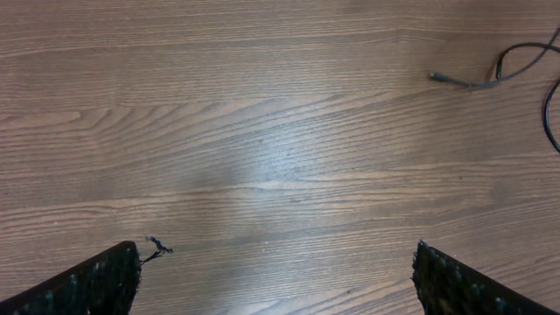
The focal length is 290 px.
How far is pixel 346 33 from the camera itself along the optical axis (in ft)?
1.466

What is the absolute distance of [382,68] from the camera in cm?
44.8

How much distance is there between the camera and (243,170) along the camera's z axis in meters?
0.404

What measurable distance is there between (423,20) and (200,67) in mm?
370

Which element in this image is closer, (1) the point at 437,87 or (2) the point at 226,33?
(2) the point at 226,33

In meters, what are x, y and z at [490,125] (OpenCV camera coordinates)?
(0.343, -0.053, 0.461)

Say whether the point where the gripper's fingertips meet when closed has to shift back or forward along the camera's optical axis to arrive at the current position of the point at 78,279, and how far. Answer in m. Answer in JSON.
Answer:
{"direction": "back", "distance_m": 0.028}

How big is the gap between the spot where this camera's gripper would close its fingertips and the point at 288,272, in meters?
0.327

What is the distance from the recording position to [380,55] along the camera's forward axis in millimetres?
450

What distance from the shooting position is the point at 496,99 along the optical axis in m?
0.467

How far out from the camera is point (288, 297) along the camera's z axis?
1.291 feet

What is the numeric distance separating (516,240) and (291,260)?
1.183ft

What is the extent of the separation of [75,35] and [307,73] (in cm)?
33.4

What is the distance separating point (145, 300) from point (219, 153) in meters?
0.216

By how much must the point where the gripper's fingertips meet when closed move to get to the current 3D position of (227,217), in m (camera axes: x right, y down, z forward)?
(-0.072, 0.049, 0.299)

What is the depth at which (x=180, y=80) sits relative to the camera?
407 mm

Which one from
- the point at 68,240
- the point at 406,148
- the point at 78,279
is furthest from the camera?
the point at 406,148

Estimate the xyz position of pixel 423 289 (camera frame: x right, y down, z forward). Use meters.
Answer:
(0.045, 0.042, 0.090)

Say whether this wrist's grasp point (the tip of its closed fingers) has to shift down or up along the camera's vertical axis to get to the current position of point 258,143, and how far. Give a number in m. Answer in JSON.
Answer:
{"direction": "up", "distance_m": 0.055}

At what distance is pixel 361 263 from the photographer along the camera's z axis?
0.411m

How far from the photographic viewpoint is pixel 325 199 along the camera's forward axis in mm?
414

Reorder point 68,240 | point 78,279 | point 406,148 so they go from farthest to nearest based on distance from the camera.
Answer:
point 406,148, point 68,240, point 78,279

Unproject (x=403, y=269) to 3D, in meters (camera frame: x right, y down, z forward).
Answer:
(0.181, 0.165, 0.417)

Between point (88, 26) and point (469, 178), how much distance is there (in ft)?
2.011

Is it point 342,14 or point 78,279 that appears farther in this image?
point 342,14

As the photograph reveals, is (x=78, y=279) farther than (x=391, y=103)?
No

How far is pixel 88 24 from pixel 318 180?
396 mm
